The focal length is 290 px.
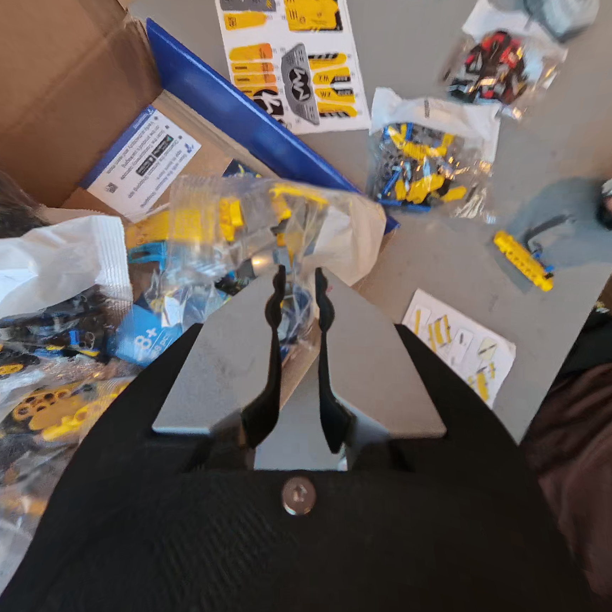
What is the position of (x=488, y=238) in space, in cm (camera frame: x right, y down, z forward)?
(19.6, -7.3, 30.5)

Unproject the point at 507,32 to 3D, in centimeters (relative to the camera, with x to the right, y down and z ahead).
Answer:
(21.5, -29.1, 29.5)

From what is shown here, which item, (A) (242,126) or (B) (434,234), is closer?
(A) (242,126)

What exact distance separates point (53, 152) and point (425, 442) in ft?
0.89

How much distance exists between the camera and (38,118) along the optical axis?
0.560 feet

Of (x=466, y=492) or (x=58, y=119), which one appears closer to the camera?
(x=466, y=492)

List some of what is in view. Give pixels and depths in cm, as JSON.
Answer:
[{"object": "open blue cardboard box", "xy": [241, 110], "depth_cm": 20.2}, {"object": "sticker sheet", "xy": [292, 48], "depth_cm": 26.1}, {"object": "beam", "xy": [522, 259], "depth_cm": 29.1}]

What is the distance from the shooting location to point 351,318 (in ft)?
0.32

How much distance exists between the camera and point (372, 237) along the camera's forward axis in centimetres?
19.0

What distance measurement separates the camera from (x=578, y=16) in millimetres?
295

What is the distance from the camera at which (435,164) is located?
0.861ft

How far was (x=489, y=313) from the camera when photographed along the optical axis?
0.30 metres

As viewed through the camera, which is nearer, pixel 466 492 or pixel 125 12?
pixel 466 492

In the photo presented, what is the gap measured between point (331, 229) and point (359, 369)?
0.12m

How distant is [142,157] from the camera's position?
22.8cm

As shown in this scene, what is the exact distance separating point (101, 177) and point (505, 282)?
39.4 centimetres

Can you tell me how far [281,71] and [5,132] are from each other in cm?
21.7

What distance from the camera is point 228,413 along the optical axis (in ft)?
0.22
